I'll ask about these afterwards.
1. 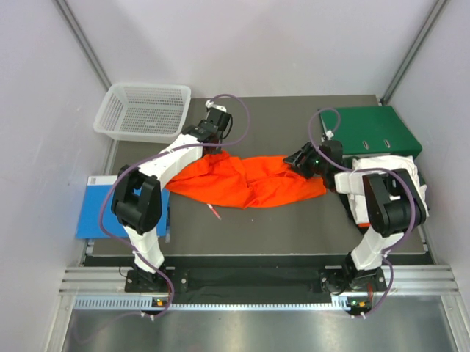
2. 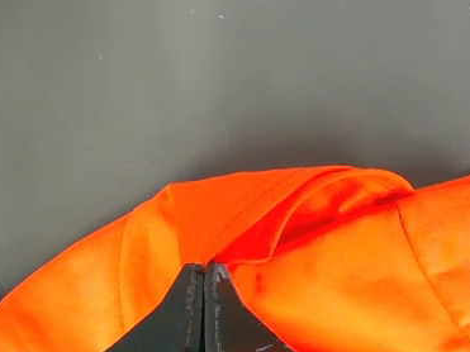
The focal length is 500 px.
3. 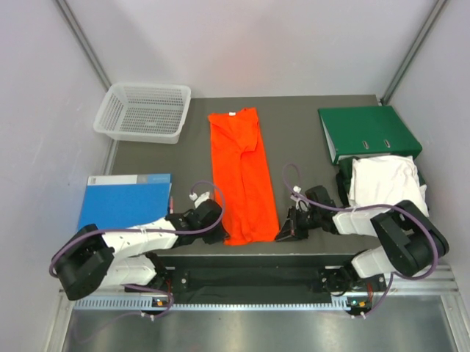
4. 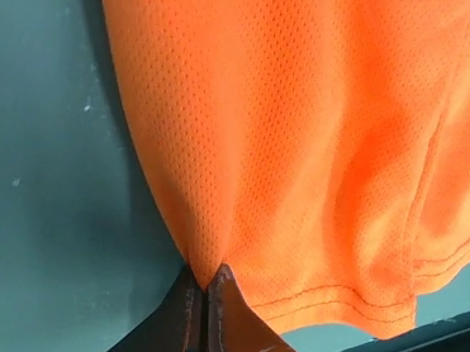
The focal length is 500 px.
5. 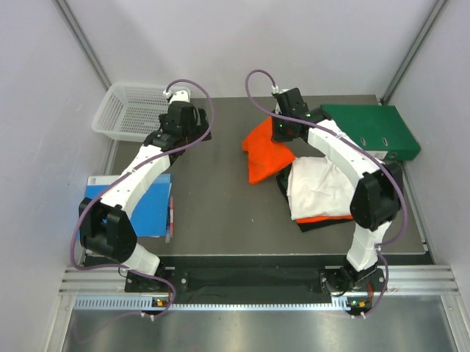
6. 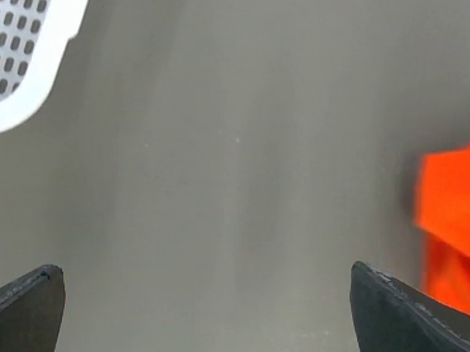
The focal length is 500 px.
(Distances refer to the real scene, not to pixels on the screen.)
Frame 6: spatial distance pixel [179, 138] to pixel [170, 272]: 95 mm
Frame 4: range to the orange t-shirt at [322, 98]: 135 mm
